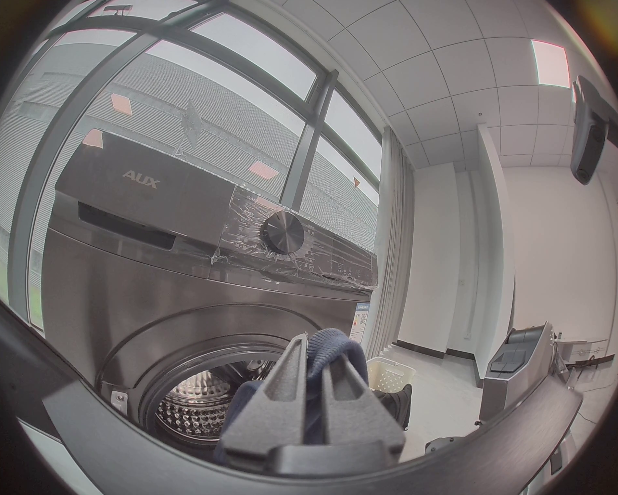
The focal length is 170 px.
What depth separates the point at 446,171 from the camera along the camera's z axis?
2094 millimetres

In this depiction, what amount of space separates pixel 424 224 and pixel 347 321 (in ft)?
8.479

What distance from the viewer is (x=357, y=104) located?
170.0 cm

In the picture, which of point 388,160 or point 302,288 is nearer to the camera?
point 302,288

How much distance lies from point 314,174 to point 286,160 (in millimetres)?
246

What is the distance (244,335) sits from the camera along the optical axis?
21.2cm

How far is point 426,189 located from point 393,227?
135.4 cm

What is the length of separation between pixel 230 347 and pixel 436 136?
291.8cm

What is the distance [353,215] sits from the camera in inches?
65.10

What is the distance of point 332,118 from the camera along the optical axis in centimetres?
143.4

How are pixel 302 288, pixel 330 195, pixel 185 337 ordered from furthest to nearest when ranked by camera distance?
pixel 330 195, pixel 302 288, pixel 185 337

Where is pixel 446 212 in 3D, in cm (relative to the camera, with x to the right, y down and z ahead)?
(202.4, -52.0, 203.5)

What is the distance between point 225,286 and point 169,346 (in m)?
0.107

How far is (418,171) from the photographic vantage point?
2.463m

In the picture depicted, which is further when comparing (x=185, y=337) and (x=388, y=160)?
(x=388, y=160)

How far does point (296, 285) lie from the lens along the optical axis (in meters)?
0.252

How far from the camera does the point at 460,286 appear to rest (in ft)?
5.760

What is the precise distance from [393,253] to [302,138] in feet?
4.778

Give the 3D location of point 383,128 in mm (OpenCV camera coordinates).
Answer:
(1059, -1692, 1965)

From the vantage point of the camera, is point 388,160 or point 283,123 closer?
point 283,123

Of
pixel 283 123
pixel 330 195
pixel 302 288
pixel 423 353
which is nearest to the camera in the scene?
pixel 302 288

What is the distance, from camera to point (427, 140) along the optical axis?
184.8 cm

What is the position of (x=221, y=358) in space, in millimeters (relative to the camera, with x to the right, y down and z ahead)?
(-116, 148, 184)
